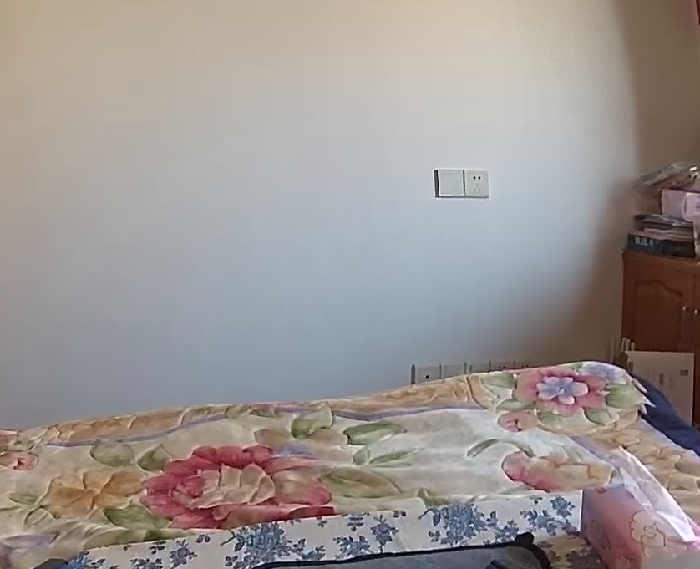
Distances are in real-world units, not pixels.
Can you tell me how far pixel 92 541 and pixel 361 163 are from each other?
1.344m

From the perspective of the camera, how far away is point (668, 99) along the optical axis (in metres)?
1.885

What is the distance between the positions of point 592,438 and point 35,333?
149.6cm

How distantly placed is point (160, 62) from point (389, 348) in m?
1.063

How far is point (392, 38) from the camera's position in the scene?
1734 millimetres

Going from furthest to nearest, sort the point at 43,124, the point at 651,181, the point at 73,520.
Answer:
the point at 651,181
the point at 43,124
the point at 73,520

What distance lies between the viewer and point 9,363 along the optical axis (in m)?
1.641

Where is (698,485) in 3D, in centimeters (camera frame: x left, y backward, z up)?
(-48.5, -72.3, -24.3)

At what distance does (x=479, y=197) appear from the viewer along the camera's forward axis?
71.81 inches

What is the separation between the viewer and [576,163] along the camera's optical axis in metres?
1.861

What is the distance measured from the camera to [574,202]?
187.2cm

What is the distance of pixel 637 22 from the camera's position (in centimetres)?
184.2

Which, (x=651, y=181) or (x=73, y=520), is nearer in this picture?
(x=73, y=520)

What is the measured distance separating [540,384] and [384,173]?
2.853ft

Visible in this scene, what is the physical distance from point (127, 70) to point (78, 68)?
14.5 cm

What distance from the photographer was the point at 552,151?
184.6 centimetres

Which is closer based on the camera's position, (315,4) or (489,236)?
(315,4)

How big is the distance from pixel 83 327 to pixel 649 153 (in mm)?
1868

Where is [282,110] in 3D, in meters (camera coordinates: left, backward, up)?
(0.177, -1.707, 0.495)

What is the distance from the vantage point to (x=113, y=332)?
5.539 ft

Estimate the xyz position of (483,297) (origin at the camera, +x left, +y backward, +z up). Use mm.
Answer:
(-402, -1861, -29)

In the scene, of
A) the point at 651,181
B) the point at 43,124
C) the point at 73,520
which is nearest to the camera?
the point at 73,520

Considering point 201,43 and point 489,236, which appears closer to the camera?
point 201,43
